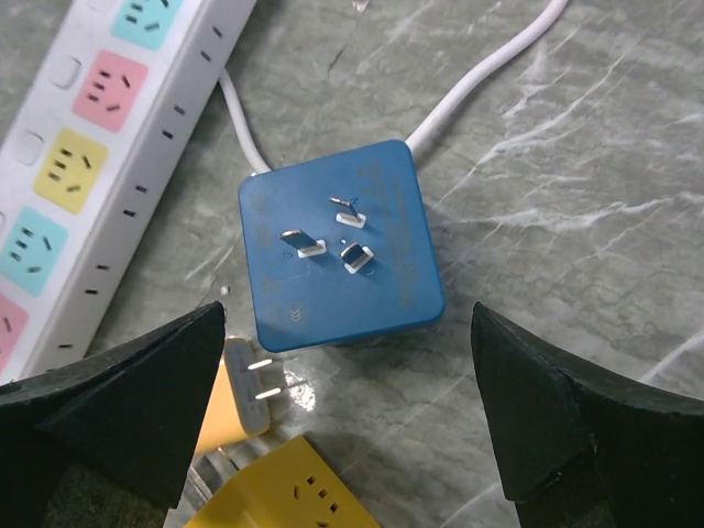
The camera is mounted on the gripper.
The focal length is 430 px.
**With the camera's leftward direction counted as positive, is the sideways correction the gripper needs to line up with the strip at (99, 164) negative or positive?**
positive

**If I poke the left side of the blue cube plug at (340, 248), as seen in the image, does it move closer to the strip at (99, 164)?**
no

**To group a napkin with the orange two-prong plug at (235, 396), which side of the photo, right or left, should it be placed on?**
left

